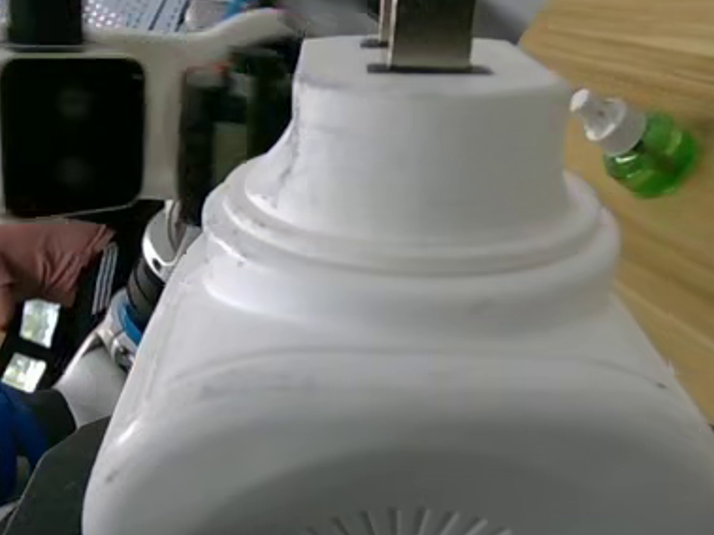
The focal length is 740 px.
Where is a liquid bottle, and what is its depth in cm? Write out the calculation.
Pixel: (649, 147)
Opposite edges: (607, 168), (647, 114)
Apparent span = √((647 − 607)² + (168 − 114)²) = 67 px
Physical span ≈ 4.0 cm
Distance = focal length × physical span ÷ apparent span = 740 × 4.0 ÷ 67 = 44.2 cm
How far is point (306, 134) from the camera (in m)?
0.063
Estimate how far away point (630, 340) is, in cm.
6.5
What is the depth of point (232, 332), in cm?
6.3
